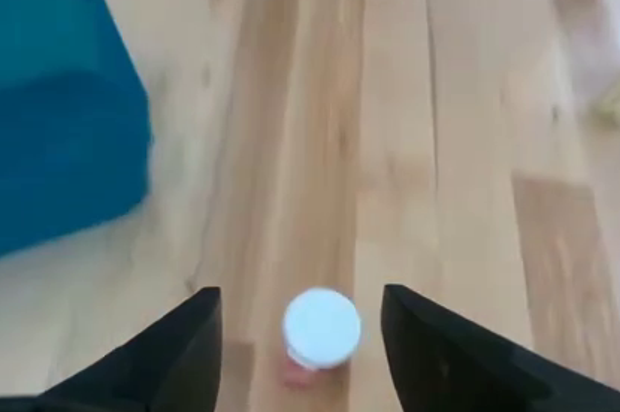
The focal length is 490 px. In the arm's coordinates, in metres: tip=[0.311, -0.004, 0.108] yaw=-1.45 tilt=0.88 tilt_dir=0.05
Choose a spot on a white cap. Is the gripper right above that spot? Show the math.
White cap: at (321, 318)
Going straight down, the gripper lands at: (265, 407)
Offset right in the picture: about 0.014 m
Offset up in the picture: about 0.019 m
Picture right, in the arm's axes = (cos(yaw), sin(yaw)) = (cos(-1.45), sin(-1.45)) = (0.121, -0.993)
Picture up, in the arm's axes = (-sin(yaw), cos(yaw)) = (0.993, 0.121)
Move = offset right * picture right + offset up * picture up = 0.014 * (0.121, -0.993) + 0.019 * (0.993, 0.121) = (0.021, -0.012) m
Target = tip + move = (0.311, -0.004) + (0.021, -0.012) = (0.332, -0.016) m
Distance to move = sqrt(0.021^2 + (-0.012)^2) = 0.024 m
Lined up (within 0.02 m)? 0.024 >= 0.02, so no
